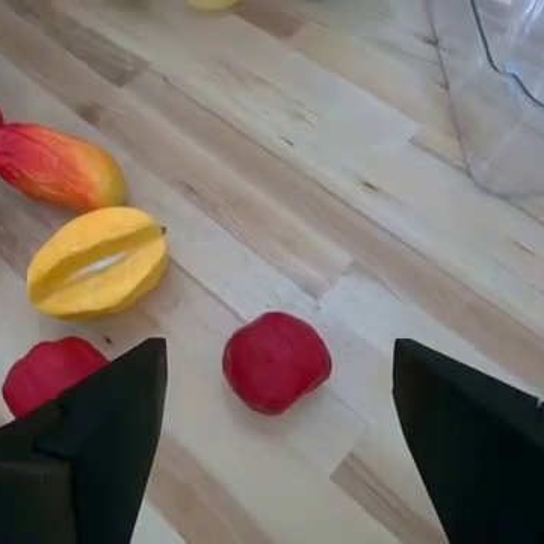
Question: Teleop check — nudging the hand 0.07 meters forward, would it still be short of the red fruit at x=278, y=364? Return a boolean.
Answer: true

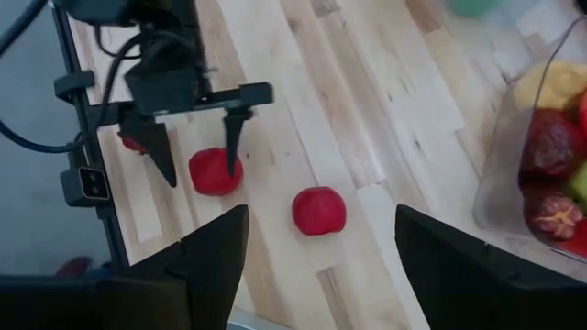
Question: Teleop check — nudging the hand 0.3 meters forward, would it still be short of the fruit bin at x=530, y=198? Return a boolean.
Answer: false

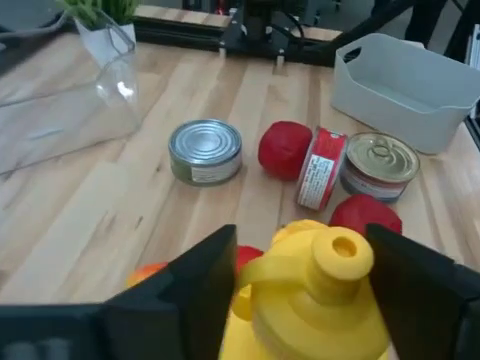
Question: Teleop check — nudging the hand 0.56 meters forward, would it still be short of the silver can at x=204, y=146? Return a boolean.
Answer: false

